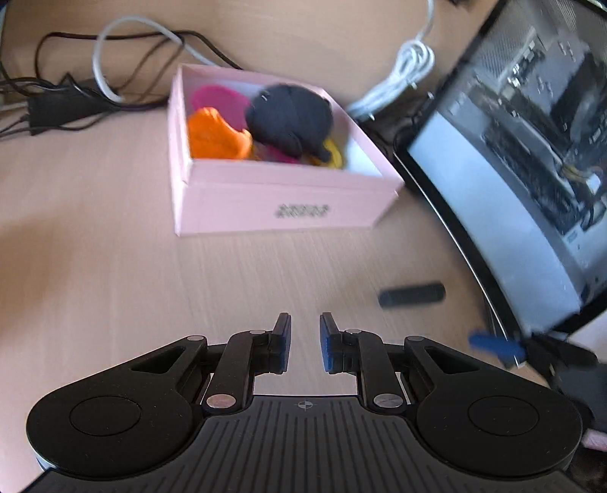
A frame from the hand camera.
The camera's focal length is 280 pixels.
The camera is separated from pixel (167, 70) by 0.265 m.
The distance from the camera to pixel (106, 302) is 0.141 m.
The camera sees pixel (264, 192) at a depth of 0.188 m.
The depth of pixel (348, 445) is 0.047 m.
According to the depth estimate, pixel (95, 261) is 0.152 m from the camera.
